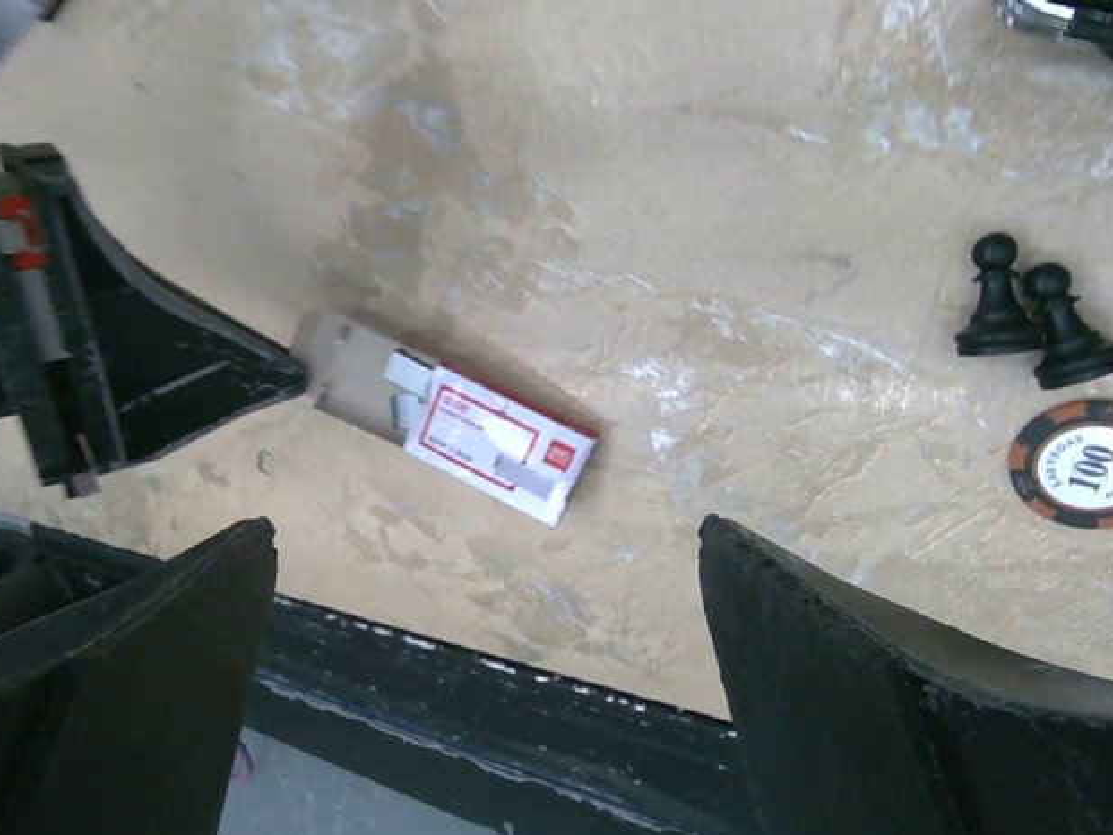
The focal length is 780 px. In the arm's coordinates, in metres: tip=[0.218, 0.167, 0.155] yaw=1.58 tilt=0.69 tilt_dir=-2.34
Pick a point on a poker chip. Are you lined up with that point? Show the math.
Poker chip: at (1094, 456)
Where the gripper would land, going straight down: (703, 387)
Gap right in the image ≈ 0.113 m
Gap up in the image ≈ -0.003 m
Image right, in the arm's axes = (cos(yaw), sin(yaw)) = (cos(1.58), sin(1.58)) = (-0.009, 1.000)
Image up, in the arm's axes = (-sin(yaw), cos(yaw)) = (-1.000, -0.009)
Move = gap right × image right + gap up × image up = 0.113 × (-0.009, 1.000) + (-0.003) × (-1.000, -0.009) = (0.002, 0.113) m
New position = tip + move = (0.218, 0.167) + (0.002, 0.113) = (0.220, 0.280) m
Distance to move = √(0.002² + 0.113²) = 0.113 m
Lined up (within 0.02 m)? 0.113 ≥ 0.02, so no
